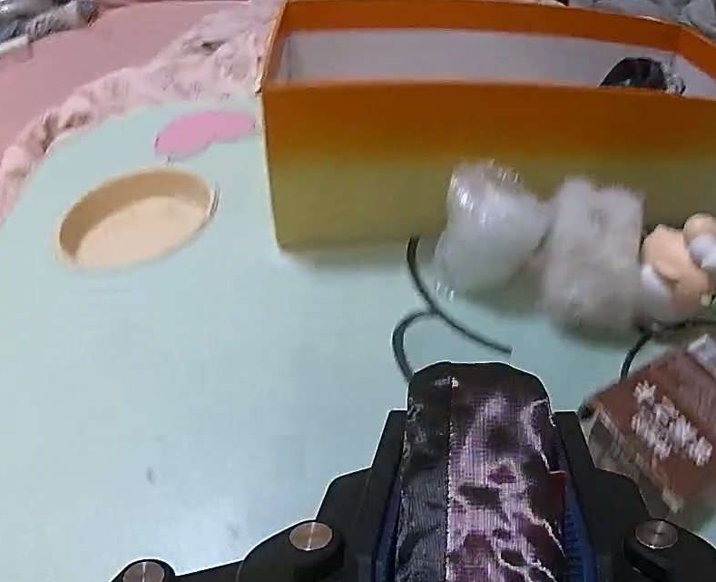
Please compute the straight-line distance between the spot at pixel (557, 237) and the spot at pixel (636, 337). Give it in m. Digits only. 0.05
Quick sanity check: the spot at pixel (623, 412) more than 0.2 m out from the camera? Nope
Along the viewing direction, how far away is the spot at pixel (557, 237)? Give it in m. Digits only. 0.17
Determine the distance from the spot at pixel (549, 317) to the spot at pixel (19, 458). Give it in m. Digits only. 0.19
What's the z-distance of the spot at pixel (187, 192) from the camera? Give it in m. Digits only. 0.26
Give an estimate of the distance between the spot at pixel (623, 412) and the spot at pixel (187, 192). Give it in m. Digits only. 0.22
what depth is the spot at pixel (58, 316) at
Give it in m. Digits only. 0.19
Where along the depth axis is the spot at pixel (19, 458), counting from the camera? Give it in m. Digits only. 0.15
